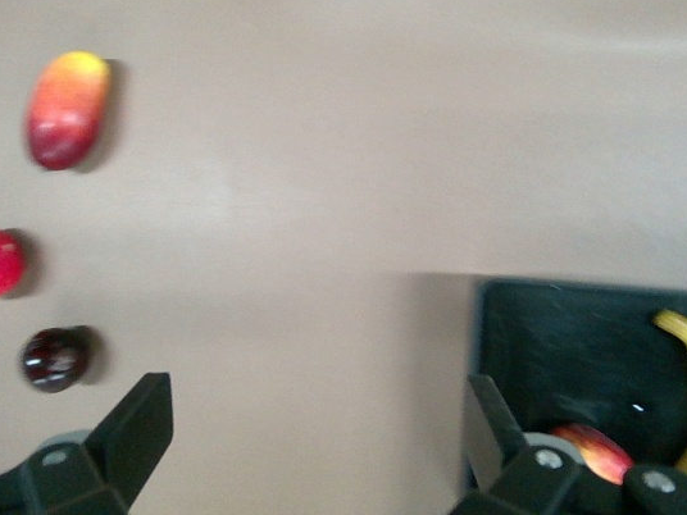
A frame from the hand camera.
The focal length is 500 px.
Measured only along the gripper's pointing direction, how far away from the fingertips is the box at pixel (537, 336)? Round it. The box at pixel (537, 336): 28 centimetres.
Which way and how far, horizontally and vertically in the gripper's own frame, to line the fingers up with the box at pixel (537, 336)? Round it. Shift 18 centimetres to the right and 7 centimetres down.
